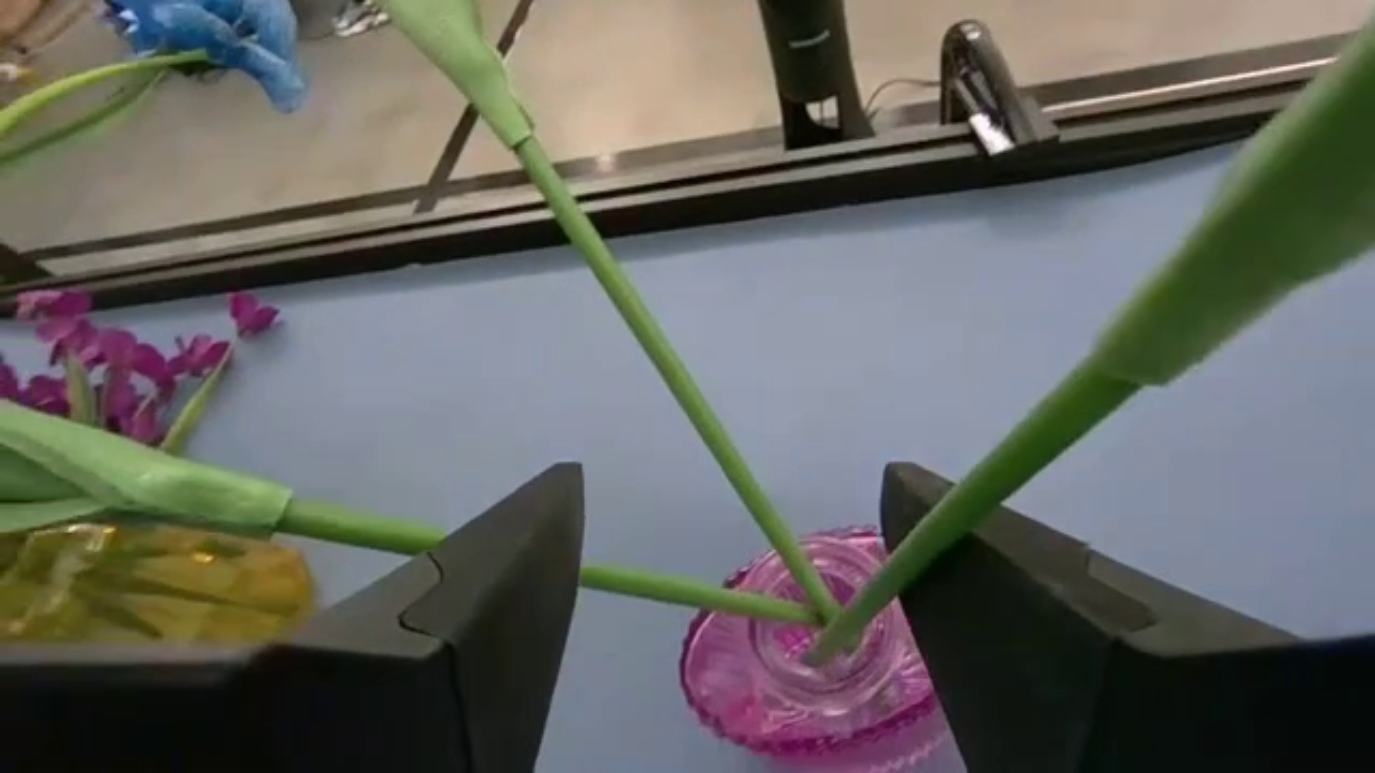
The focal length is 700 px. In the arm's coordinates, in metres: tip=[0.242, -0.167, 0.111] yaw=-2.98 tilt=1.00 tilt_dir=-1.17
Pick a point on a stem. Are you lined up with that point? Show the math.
Stem: at (1090, 394)
Where the gripper would land if it went straight down: (812, 586)
Gap right in the image ≈ 0.040 m
Gap up in the image ≈ -0.014 m (measured in the arm's xy plane; from this camera angle, the point appears above the landing spot)
Image right, in the arm's axes = (cos(yaw), sin(yaw)) = (cos(-2.98), sin(-2.98)) = (-0.987, -0.161)
Image up, in the arm's axes = (-sin(yaw), cos(yaw)) = (0.161, -0.987)
Move = gap right × image right + gap up × image up = 0.040 × (-0.987, -0.161) + (-0.014) × (0.161, -0.987) = (-0.042, 0.007) m
Target = tip + move = (0.242, -0.167) + (-0.042, 0.007) = (0.200, -0.160) m
Length of the move = √((-0.042)² + 0.007²) = 0.043 m
Lined up (within 0.02 m)? 0.043 ≥ 0.02, so no
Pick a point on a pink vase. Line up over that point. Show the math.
Pink vase: at (843, 718)
Where the gripper would land if it went straight down: (812, 586)
Gap right in the image ≈ 0.003 m
Gap up in the image ≈ -0.025 m
Image right, in the arm's axes = (cos(yaw), sin(yaw)) = (cos(-2.98), sin(-2.98)) = (-0.987, -0.161)
Image up, in the arm's axes = (-sin(yaw), cos(yaw)) = (0.161, -0.987)
Move = gap right × image right + gap up × image up = 0.003 × (-0.987, -0.161) + (-0.025) × (0.161, -0.987) = (-0.007, 0.024) m
Target = tip + move = (0.242, -0.167) + (-0.007, 0.024) = (0.235, -0.143) m
Length of the move = √((-0.007)² + 0.024²) = 0.025 m
Already lined up (within 0.02 m)? 0.025 ≥ 0.02, so no
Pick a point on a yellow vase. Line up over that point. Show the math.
Yellow vase: at (102, 582)
Where the gripper would land if it went straight down: (812, 586)
Gap right in the image ≈ -0.221 m
Gap up in the image ≈ 0.022 m
Image right, in the arm's axes = (cos(yaw), sin(yaw)) = (cos(-2.98), sin(-2.98)) = (-0.987, -0.161)
Image up, in the arm's axes = (-sin(yaw), cos(yaw)) = (0.161, -0.987)
Move = gap right × image right + gap up × image up = -0.221 × (-0.987, -0.161) + 0.022 × (0.161, -0.987) = (0.222, 0.014) m
Target = tip + move = (0.242, -0.167) + (0.222, 0.014) = (0.464, -0.153) m
Length of the move = √(0.222² + 0.014²) = 0.222 m
Already lined up (within 0.02 m)? 0.222 ≥ 0.02, so no
